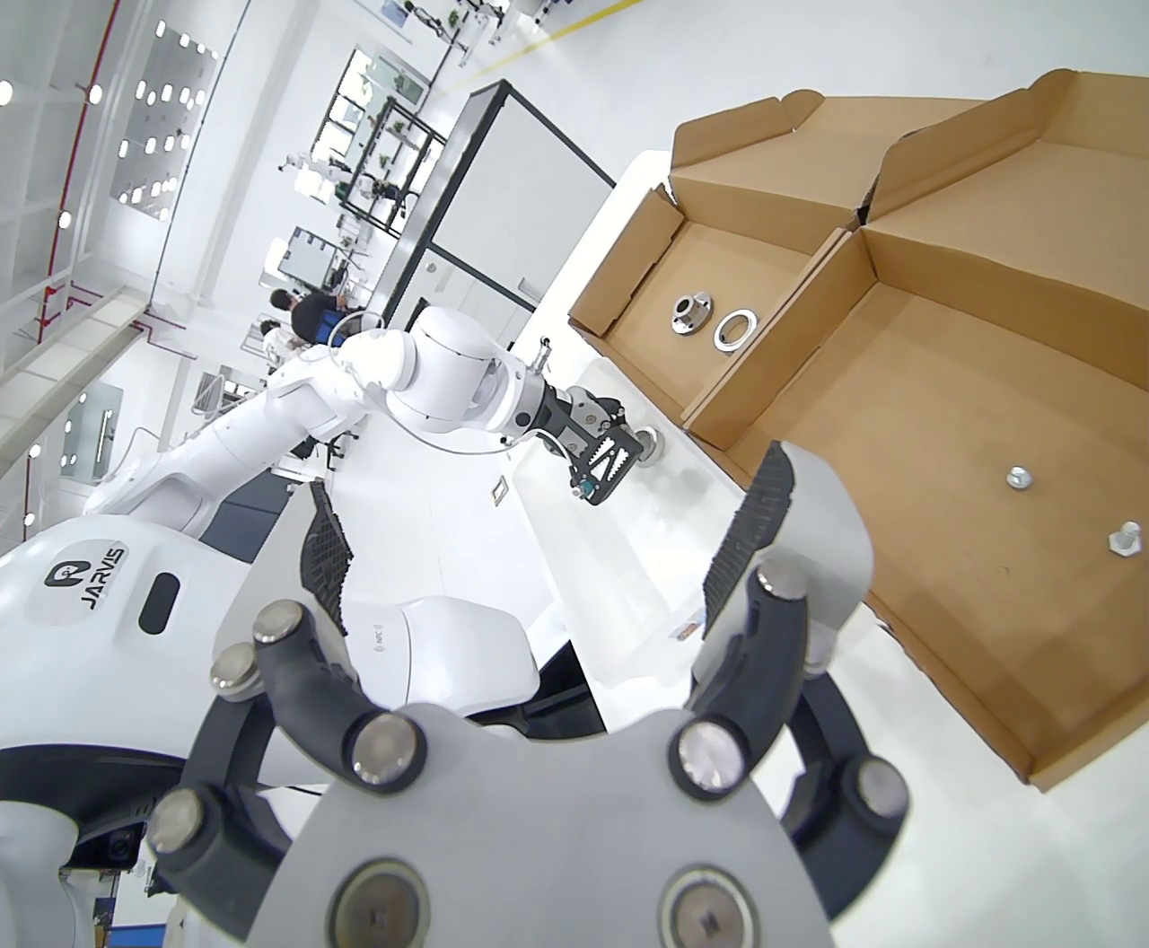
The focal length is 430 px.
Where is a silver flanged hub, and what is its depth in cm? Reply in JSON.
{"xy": [689, 314], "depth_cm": 51.7}
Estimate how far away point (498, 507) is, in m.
2.169
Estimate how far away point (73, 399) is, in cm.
439.8
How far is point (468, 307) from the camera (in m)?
1.074
